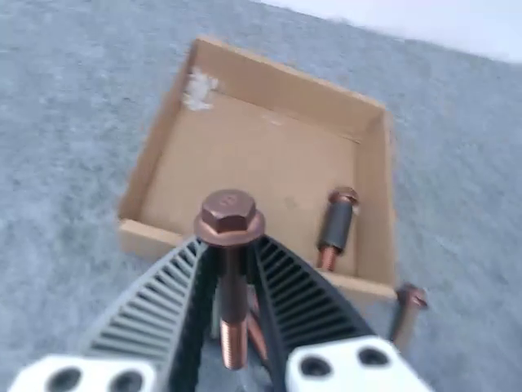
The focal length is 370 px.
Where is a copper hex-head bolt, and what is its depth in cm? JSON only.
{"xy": [412, 302], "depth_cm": 24.5}
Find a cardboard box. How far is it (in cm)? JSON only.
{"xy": [283, 136], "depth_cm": 29.0}
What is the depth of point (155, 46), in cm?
30.3
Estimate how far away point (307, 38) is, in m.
0.37
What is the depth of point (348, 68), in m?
0.37
